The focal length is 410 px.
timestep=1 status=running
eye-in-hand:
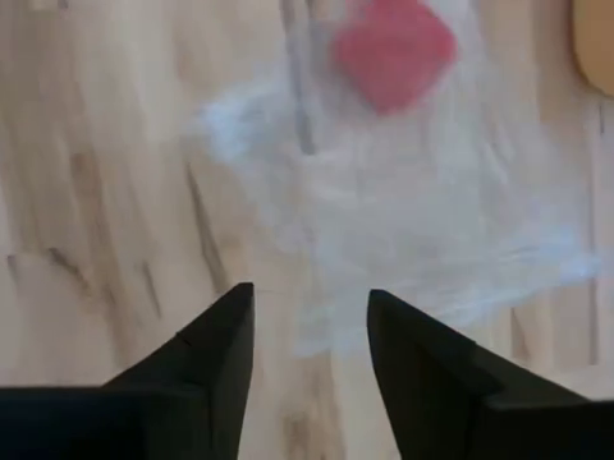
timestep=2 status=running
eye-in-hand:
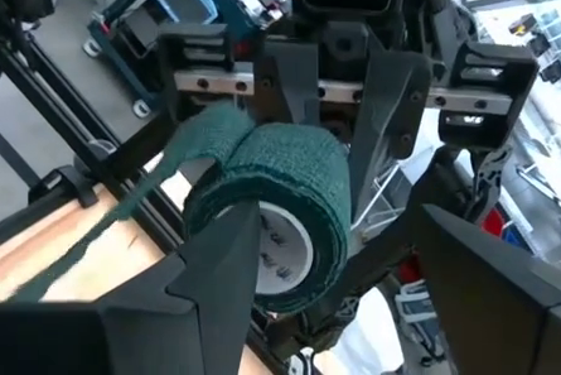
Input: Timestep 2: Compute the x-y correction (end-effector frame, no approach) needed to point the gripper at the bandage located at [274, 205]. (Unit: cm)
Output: left: 1.8 and up: 0.4
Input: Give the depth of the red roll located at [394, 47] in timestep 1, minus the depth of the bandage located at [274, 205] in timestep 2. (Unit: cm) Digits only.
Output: 15.4
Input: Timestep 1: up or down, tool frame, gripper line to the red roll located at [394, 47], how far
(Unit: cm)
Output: up: 7.4
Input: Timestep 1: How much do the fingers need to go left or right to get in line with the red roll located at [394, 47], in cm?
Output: right: 6.4
